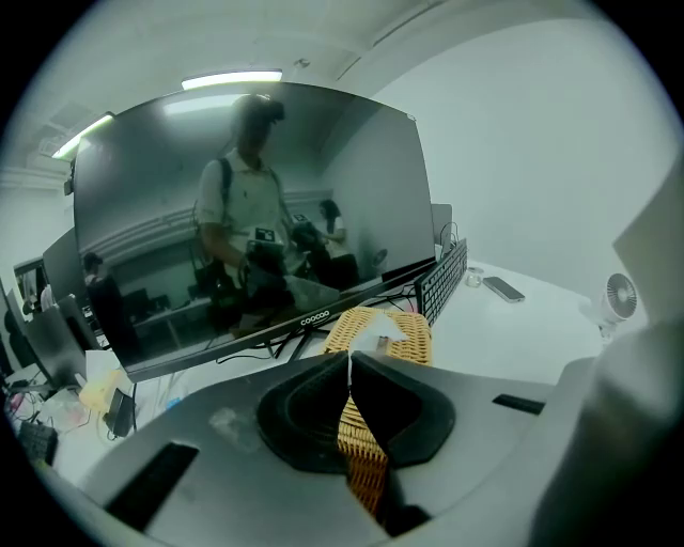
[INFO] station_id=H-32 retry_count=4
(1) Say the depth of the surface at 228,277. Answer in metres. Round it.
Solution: 0.16
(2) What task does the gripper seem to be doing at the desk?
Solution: Handling a woven basket
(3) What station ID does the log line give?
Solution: The station ID in the log line is H-32.
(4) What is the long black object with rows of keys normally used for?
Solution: It is normally used for typing on a computer.
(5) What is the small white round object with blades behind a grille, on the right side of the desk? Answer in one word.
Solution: Fan
